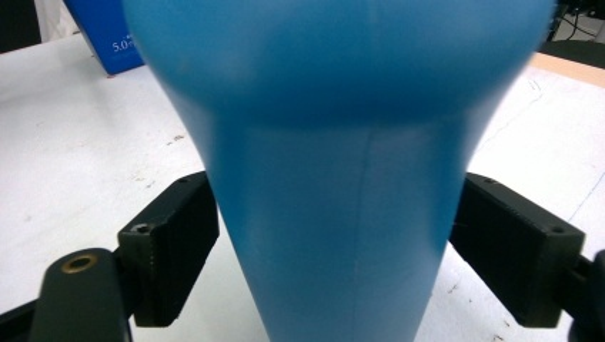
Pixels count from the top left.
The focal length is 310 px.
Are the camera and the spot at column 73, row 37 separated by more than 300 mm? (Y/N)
Y.
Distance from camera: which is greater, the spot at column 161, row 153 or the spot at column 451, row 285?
The spot at column 161, row 153.
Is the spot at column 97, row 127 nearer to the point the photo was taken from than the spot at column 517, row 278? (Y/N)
N.
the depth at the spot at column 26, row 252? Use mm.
Approximately 205 mm.
